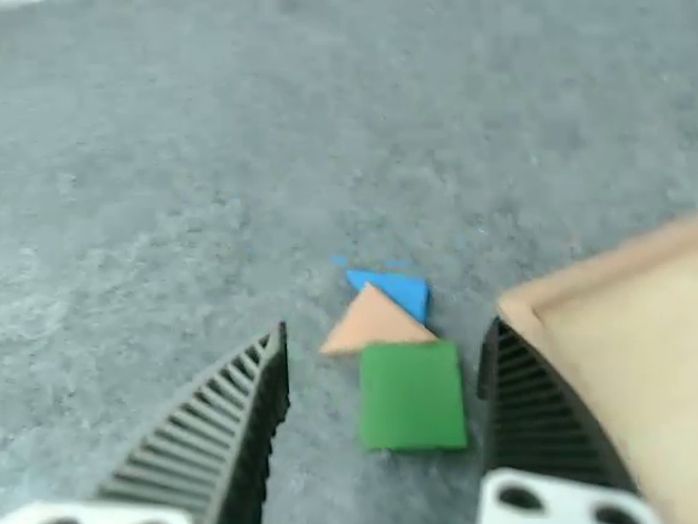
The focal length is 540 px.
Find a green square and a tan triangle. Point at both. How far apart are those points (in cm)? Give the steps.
Green square: pixel (410, 380), depth ≈ 17.6 cm
Tan triangle: pixel (373, 318), depth ≈ 18.8 cm
Gap across the image ≈ 2.2 cm
Depth gap = 18.8 - 17.6 = 1.2 cm
Total distance = √(gap across the image² + depth gap²) = √(2.2² + 1.2²) = 2.5 cm
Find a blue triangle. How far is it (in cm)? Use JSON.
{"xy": [404, 289], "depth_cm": 19.9}
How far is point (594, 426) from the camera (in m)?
0.089
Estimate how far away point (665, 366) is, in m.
0.176
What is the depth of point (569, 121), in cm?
23.0
